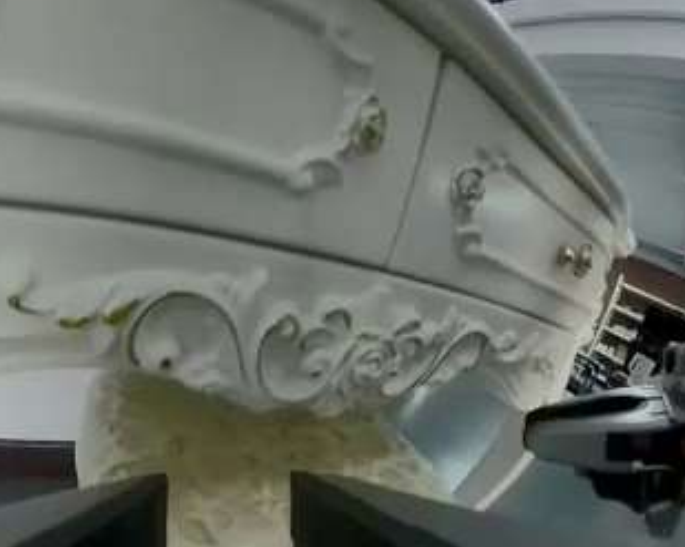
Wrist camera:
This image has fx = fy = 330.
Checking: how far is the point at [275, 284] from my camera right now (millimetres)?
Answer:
128 millimetres or so.
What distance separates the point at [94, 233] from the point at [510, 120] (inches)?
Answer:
Roughly 9.1 inches.
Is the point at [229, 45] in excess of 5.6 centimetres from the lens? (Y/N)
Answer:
Y
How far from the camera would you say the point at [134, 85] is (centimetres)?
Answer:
Depth: 7.9 centimetres.
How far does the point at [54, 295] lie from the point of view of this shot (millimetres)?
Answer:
It's about 73 millimetres away.
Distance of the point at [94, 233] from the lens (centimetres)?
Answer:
It's roughly 8.0 centimetres from the lens.
